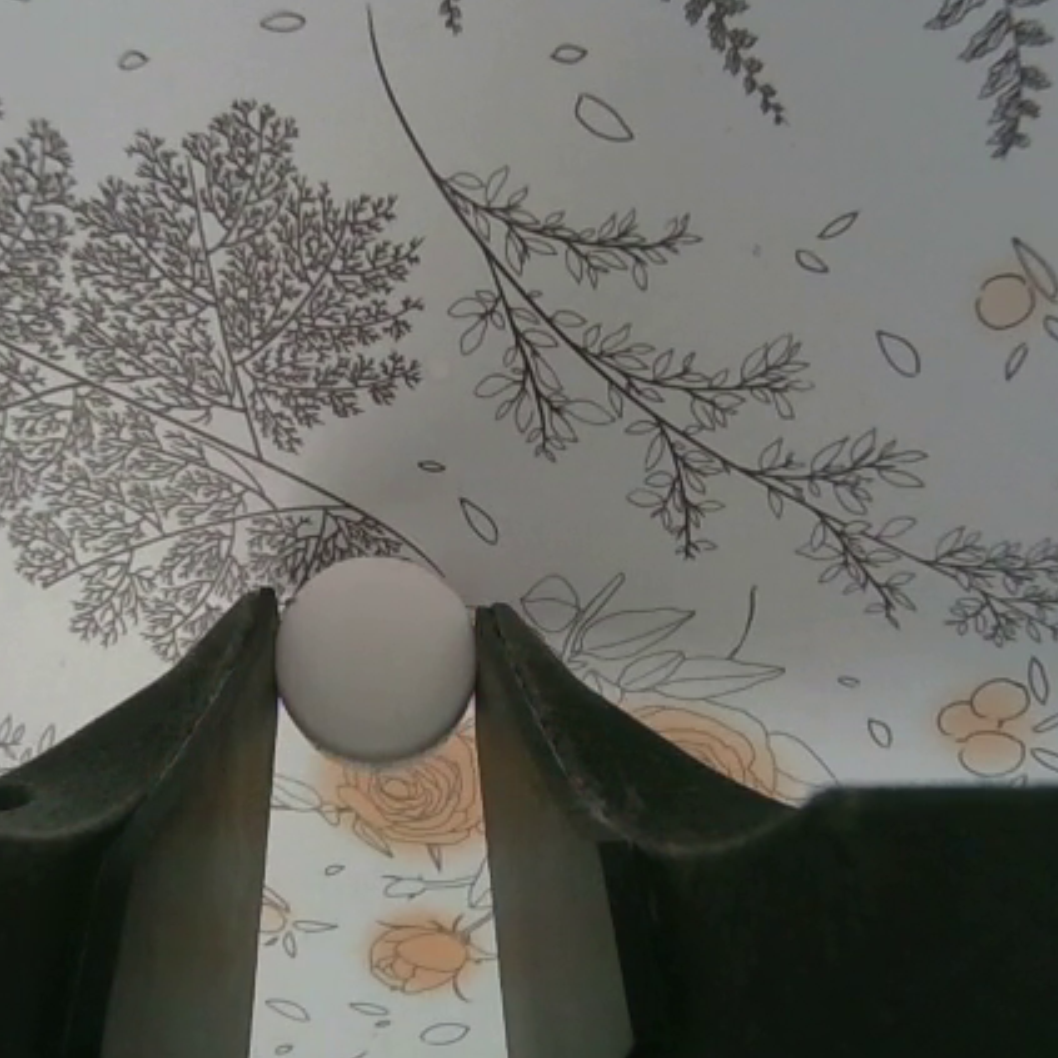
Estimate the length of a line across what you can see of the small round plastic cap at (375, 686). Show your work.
Actual span: about 2.8 cm
Opposite edges: (375, 559), (375, 764)
Apparent span = 764 - 559 = 205 px
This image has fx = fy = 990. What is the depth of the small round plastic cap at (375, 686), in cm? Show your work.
Depth = focal length * actual span / apparent span = 990 * 2.8 / 205 = 13.5 cm
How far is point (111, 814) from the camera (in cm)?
7.0
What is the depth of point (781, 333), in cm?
13.5
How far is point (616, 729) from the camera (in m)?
0.093
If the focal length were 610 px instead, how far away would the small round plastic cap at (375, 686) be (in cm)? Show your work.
Depth = focal length * actual span / apparent span = 610 * 2.8 / 205 = 8.3 cm
